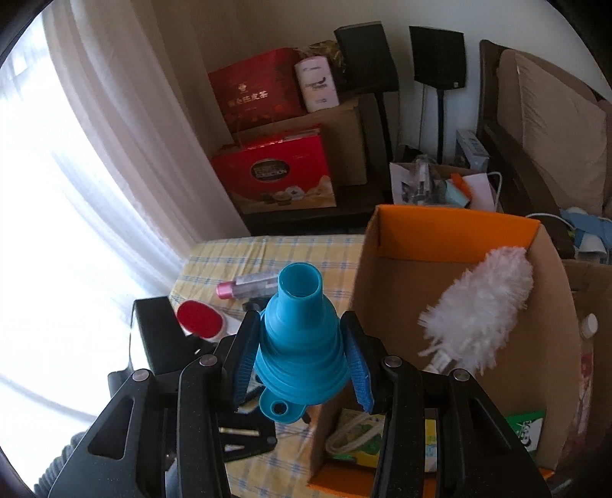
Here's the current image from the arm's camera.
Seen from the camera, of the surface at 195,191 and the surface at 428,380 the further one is the surface at 195,191.
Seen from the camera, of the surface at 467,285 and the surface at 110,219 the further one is the surface at 110,219.
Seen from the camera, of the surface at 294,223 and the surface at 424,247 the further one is the surface at 294,223.
